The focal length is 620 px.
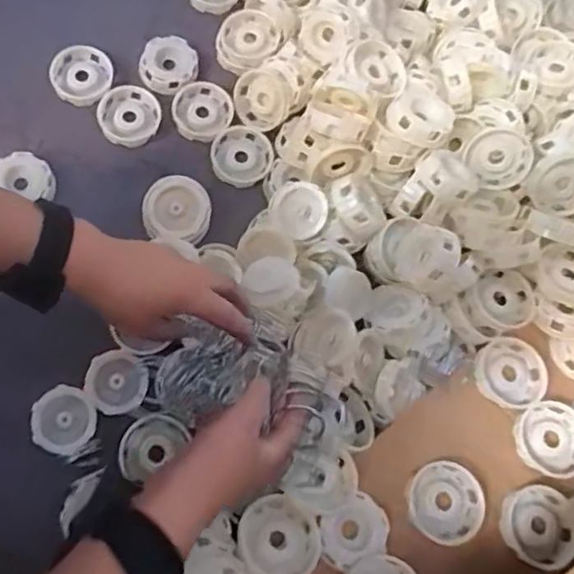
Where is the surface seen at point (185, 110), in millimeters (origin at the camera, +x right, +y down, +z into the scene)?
(-106, -184, 622)

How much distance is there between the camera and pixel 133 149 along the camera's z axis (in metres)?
0.593

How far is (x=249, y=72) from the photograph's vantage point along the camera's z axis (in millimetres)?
597

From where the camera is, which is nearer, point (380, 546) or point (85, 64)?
point (380, 546)

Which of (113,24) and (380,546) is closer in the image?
(380,546)

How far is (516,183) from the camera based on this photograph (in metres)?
0.611

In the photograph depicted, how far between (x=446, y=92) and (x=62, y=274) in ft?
1.285

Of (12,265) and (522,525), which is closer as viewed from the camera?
(12,265)

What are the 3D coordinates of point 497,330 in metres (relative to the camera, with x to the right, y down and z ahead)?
(0.186, 0.037, 0.587)

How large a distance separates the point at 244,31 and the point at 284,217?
0.216 metres

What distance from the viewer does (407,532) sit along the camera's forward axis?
54.6 cm

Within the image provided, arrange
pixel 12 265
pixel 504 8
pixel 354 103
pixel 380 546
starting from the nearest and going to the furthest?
pixel 12 265 < pixel 380 546 < pixel 354 103 < pixel 504 8

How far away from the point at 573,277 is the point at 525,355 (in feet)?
0.288

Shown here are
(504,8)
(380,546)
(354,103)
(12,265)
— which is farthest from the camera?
(504,8)

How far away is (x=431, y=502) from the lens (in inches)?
21.25

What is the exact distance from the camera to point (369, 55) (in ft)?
1.934

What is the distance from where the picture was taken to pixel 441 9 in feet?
2.113

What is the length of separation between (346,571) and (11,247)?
1.144ft

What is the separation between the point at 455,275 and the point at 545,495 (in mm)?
193

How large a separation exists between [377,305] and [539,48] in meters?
0.327

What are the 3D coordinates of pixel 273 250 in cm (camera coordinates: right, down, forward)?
(-1.3, -3.3, 54.8)

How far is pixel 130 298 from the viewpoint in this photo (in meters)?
0.398

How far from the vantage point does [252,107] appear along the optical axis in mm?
615
